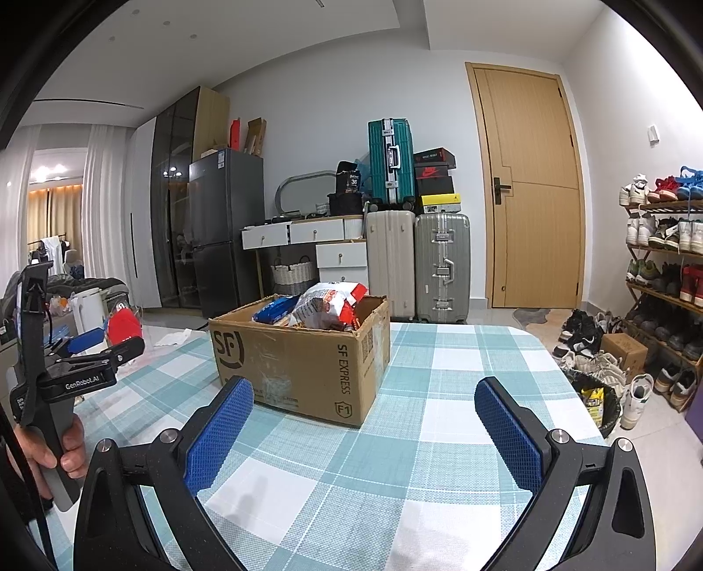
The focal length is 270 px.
white-and-red snack bag (x, y) = <330, 305>
depth at the blue snack bag = 0.36 metres.
brown SF Express cardboard box visible = True.
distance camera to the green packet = Can't see any green packet.
further back: point <339, 260> or the teal-and-white checked tablecloth at <418, 417> = Point <339, 260>.
Distance (point <326, 219>, point <176, 152>) = 1.95 metres.
